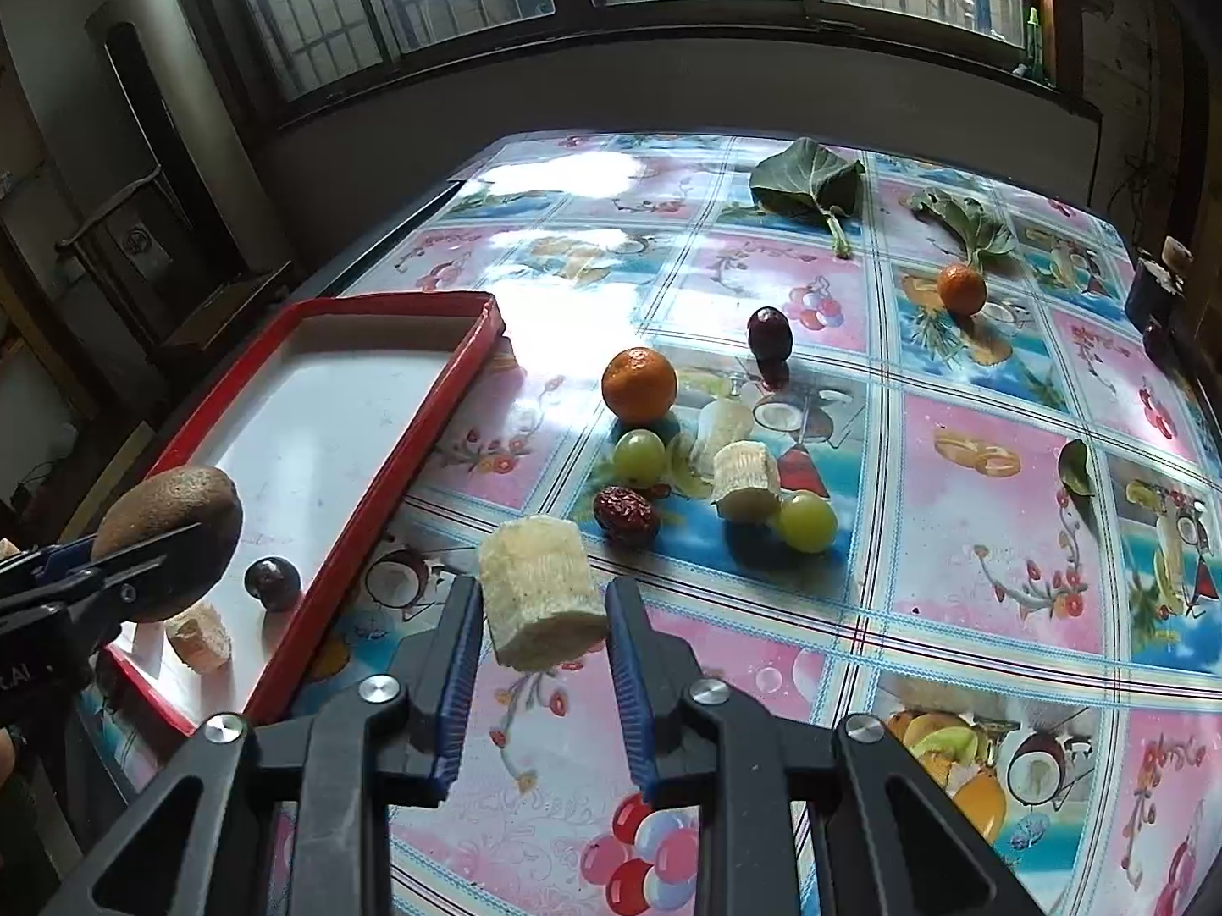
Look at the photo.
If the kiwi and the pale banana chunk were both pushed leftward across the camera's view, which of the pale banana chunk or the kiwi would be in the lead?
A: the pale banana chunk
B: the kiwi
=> B
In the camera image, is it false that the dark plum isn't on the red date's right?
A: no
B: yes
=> A
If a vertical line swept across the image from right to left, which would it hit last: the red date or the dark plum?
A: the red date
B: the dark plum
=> B
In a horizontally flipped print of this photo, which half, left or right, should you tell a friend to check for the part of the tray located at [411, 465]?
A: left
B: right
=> B
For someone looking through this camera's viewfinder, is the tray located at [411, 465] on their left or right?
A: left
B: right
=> A
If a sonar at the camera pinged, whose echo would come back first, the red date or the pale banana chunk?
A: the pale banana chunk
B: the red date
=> A
